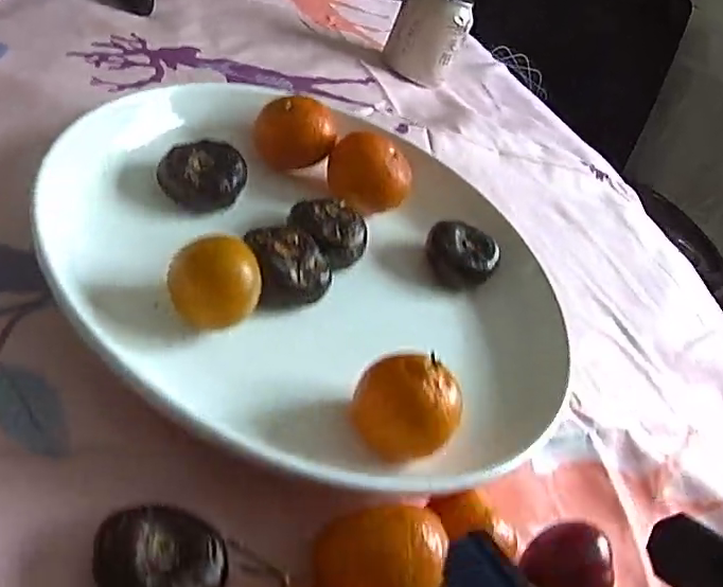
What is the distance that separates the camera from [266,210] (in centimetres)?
32.6

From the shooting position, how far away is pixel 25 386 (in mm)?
206

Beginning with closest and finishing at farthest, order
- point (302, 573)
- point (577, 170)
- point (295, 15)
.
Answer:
point (302, 573)
point (577, 170)
point (295, 15)

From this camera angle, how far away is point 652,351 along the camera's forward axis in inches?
15.60

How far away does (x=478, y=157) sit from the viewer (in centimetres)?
48.3

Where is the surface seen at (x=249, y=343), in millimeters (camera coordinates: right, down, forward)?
(-45, 20, 257)

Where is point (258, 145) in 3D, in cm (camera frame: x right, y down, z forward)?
(-5.4, -8.1, 34.7)

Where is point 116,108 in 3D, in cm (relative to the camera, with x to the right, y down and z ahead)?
(-11.6, -9.3, 29.5)

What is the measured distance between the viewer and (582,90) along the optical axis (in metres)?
1.460

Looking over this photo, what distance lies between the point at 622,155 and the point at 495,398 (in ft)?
4.990

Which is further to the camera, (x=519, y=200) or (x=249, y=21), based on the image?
(x=249, y=21)

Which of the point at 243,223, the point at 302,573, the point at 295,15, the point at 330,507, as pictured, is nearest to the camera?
the point at 302,573

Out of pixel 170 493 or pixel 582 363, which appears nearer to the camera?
pixel 170 493

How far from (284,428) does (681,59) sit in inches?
67.03

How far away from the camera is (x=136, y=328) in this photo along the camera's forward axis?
0.234 meters

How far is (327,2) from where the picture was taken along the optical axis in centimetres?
67.3

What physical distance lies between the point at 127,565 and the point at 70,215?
14.7 cm

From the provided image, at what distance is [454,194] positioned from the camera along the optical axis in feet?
1.238

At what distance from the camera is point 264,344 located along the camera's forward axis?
26.1cm

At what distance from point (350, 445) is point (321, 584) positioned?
0.215ft

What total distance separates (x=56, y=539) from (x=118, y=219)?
0.488 feet

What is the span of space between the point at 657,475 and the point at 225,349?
232 millimetres

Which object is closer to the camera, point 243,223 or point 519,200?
point 243,223
